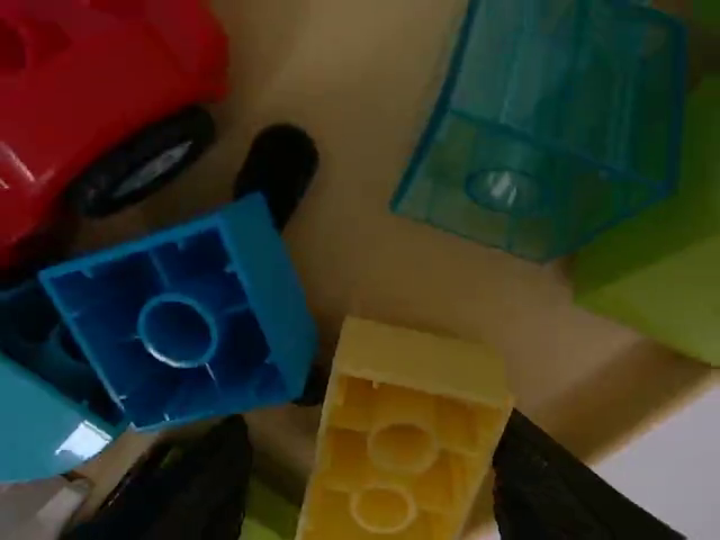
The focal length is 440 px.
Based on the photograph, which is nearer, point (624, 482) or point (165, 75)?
point (165, 75)

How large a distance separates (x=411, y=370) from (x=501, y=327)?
1.20 inches

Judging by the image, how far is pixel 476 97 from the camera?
0.191 feet

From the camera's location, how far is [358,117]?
0.266ft

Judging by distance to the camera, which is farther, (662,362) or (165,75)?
(662,362)

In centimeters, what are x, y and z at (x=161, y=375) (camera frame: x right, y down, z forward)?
(-3.7, 1.8, 7.9)

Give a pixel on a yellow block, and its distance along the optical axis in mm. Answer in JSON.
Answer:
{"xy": [388, 451], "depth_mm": 79}

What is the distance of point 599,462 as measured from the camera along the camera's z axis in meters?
0.09

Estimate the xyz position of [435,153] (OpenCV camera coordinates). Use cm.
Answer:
(1.0, -1.9, 6.8)

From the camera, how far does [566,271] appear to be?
0.293 feet

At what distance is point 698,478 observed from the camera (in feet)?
0.36

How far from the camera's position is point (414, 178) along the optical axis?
7.3 centimetres

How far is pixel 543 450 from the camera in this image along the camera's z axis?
7.2 cm

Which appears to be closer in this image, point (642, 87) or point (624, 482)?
point (642, 87)

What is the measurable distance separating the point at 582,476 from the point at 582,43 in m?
0.06

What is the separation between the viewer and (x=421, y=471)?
0.255ft

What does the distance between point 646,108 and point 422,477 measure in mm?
71
